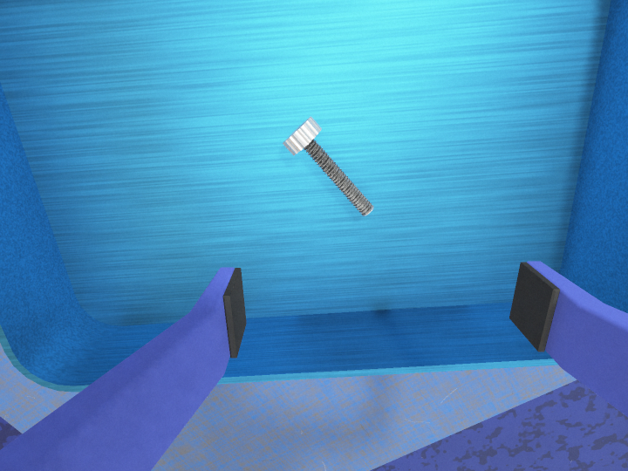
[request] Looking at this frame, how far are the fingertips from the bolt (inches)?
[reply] 3.6
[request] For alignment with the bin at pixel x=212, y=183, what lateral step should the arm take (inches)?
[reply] left 2.9
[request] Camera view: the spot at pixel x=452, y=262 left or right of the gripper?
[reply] right
